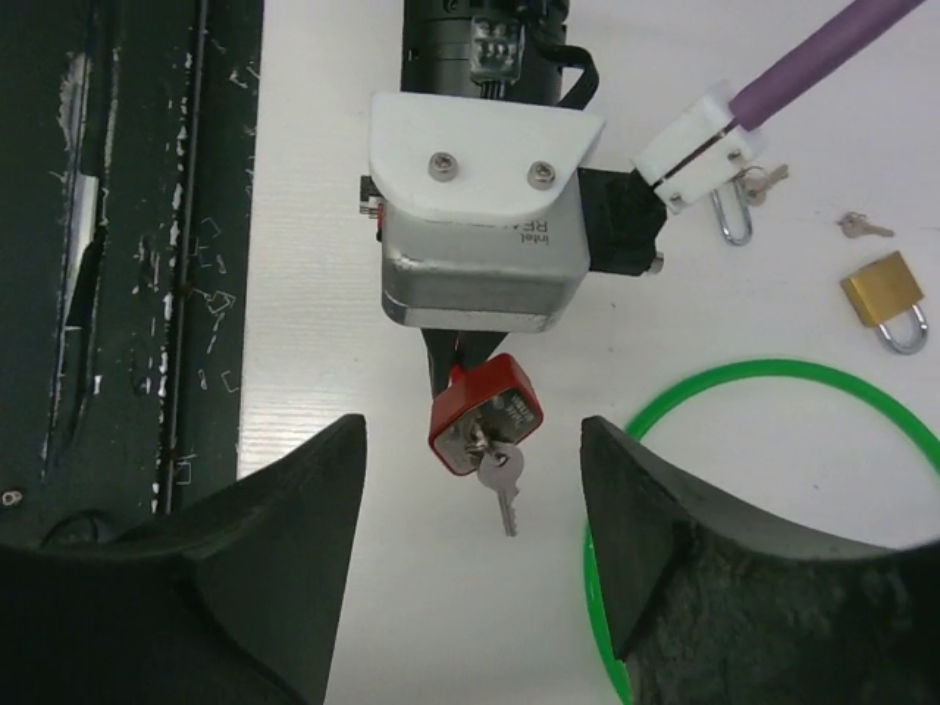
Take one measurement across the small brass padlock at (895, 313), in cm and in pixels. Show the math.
Real span ≈ 7.5 cm
Opposite edges: (868, 264), (917, 351)
Apparent span = sqrt((917 - 868)^2 + (351 - 264)^2) = 100 px
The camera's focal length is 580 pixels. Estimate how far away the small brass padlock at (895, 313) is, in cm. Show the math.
Depth = focal length * real span / apparent span = 580 * 7.5 / 100 = 43.5 cm
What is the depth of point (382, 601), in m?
0.348
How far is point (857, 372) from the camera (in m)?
0.411
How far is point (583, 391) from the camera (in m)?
0.381
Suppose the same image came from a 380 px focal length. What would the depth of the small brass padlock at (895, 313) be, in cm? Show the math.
Depth = focal length * real span / apparent span = 380 * 7.5 / 100 = 28.5 cm
